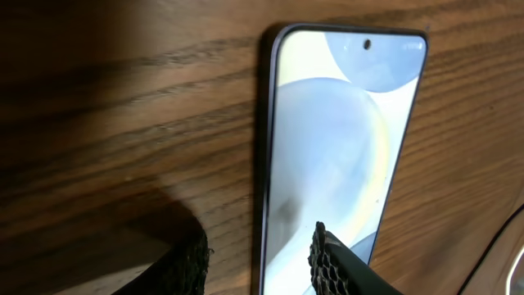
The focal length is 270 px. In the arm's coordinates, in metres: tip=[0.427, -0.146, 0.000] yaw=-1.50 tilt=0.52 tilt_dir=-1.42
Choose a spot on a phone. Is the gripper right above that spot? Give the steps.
Phone: at (342, 70)
Going straight down, the gripper lands at: (257, 239)
Offset right in the image ≈ 0.026 m
Offset up in the image ≈ 0.058 m
Image right, in the arm's axes = (cos(yaw), sin(yaw)) = (cos(-1.50), sin(-1.50)) = (0.071, -0.997)
Image up, in the arm's axes = (-sin(yaw), cos(yaw)) = (0.997, 0.071)
Move = offset right × image right + offset up × image up = 0.026 × (0.071, -0.997) + 0.058 × (0.997, 0.071) = (0.060, -0.022) m
Goal = tip + move = (0.427, -0.146) + (0.060, -0.022) = (0.487, -0.168) m
Length of the move = √(0.060² + (-0.022)²) = 0.064 m
Lined up (within 0.02 m)? 0.064 ≥ 0.02, so no
